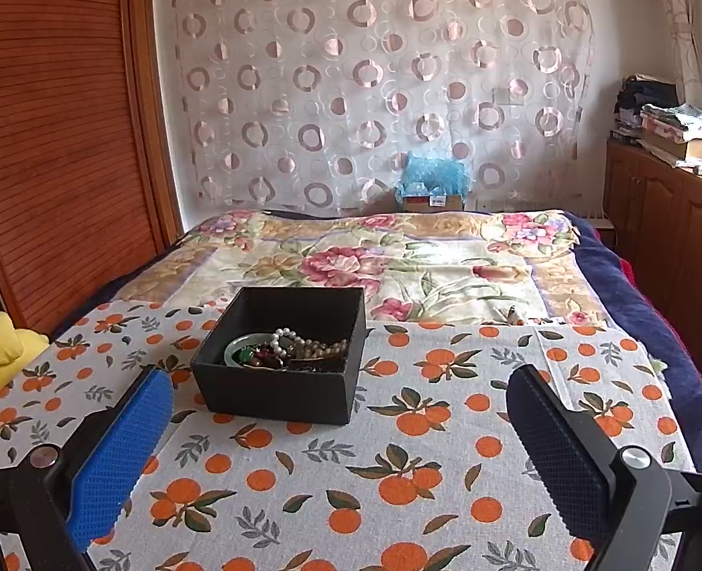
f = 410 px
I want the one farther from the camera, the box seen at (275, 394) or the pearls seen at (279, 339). The pearls
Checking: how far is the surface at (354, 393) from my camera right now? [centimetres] 34.5 centimetres
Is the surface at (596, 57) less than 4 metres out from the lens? Yes
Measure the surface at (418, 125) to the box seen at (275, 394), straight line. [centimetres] 196.5 centimetres
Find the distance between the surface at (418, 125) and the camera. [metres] 2.005 metres
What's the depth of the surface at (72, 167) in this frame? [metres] 0.952 metres
